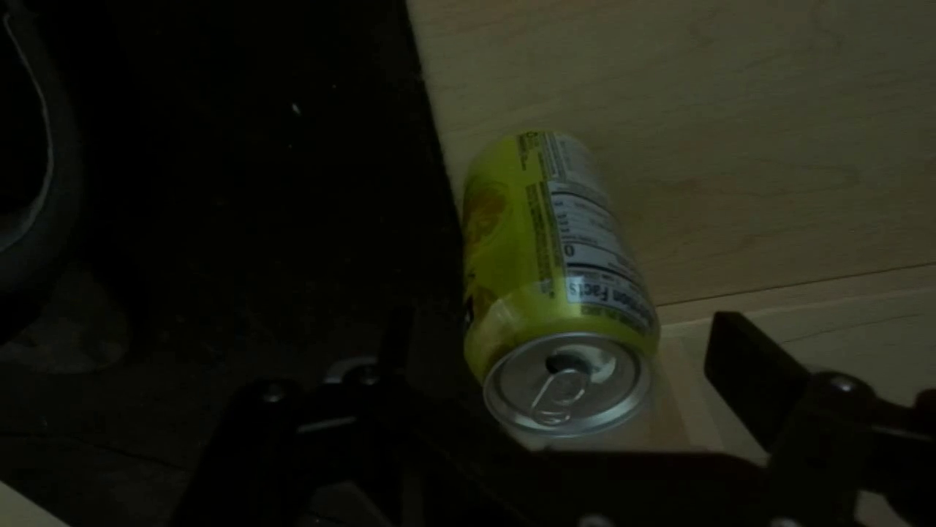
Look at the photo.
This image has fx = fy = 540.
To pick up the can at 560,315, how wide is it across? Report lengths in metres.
approximately 0.06 m
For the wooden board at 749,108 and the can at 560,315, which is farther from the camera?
the wooden board
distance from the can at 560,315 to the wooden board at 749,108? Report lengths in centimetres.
approximately 15 cm
